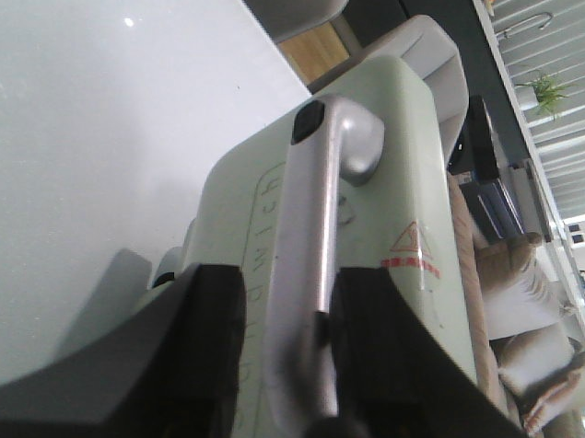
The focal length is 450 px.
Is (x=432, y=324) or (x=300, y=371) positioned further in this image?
(x=432, y=324)

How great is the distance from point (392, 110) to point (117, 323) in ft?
0.79

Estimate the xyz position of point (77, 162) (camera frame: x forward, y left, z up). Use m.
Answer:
(0.334, 0.158, 0.042)

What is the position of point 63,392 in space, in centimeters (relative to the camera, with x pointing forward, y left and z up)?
(6.8, 3.3, -2.5)

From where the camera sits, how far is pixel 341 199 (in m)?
0.21

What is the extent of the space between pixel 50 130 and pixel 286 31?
0.77 m

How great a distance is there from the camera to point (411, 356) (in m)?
0.09

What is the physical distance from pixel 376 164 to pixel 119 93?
0.27 metres

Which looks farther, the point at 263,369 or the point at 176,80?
the point at 176,80

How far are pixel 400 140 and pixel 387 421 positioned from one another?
0.15m

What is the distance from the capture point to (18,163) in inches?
11.71

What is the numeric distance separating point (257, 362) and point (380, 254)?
62 millimetres

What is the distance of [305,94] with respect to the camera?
700mm

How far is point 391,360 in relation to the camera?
0.09m

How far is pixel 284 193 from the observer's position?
163mm

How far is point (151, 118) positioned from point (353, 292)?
351 millimetres

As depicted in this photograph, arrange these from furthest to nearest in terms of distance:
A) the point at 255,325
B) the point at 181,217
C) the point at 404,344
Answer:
the point at 181,217 > the point at 255,325 > the point at 404,344

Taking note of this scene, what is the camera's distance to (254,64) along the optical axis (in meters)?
0.59

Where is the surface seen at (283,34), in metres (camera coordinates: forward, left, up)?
(0.991, 0.020, 0.411)

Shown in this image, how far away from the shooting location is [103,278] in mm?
328

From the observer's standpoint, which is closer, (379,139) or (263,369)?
(263,369)

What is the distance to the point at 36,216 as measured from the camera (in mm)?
298

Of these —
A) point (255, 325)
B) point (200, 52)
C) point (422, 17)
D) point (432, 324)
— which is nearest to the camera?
point (432, 324)
